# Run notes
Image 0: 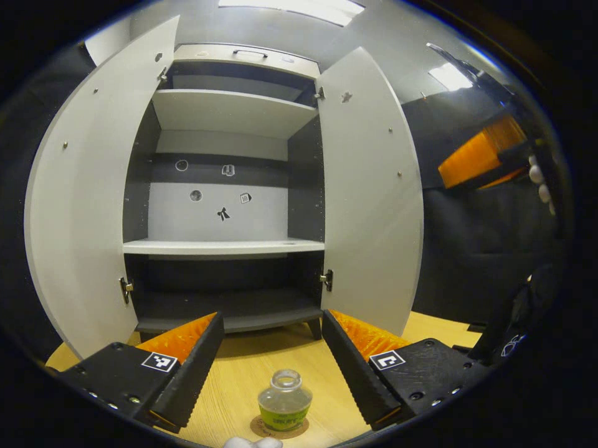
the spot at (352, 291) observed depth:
37.3 centimetres
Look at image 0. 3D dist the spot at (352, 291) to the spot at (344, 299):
3.5 centimetres
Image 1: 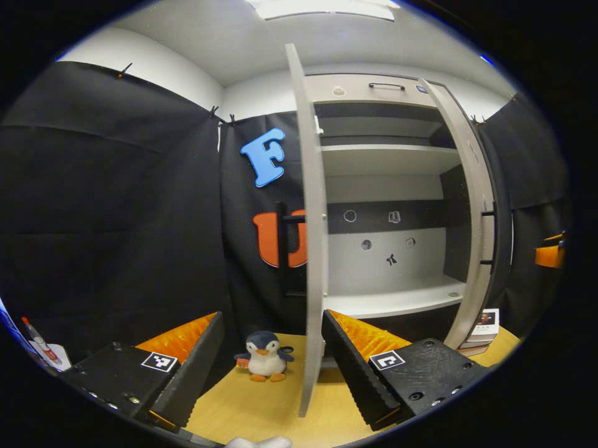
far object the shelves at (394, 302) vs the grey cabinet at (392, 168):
The grey cabinet
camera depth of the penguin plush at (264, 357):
52.3 centimetres
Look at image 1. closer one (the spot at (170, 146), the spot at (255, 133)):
The spot at (170, 146)
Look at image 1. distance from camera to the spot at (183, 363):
6.1 centimetres
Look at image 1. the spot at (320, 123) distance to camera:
54.0 centimetres
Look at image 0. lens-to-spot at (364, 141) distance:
34.6 centimetres
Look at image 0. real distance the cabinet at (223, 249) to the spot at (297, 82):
61.2 centimetres
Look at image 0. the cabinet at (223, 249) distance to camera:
33.9 centimetres
